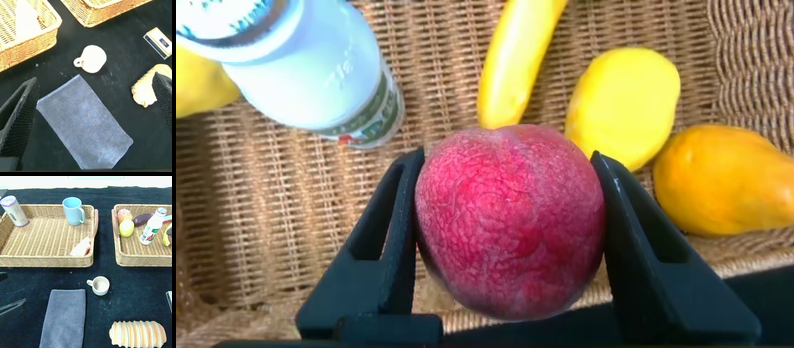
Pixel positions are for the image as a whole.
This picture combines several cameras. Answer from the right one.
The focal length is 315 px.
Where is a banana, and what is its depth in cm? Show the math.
Position in the image: (519, 59)
Opposite edges: (487, 49), (538, 69)
Size in pixels = sqrt((538 - 487)**2 + (69 - 49)**2) = 55 px
True size ~ 3.4 cm
Distance = focal length * true size / size in pixels = 315 * 3.4 / 55 = 19.5 cm
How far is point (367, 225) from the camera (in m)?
0.09
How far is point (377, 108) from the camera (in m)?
0.13
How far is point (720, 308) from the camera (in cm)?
7.0
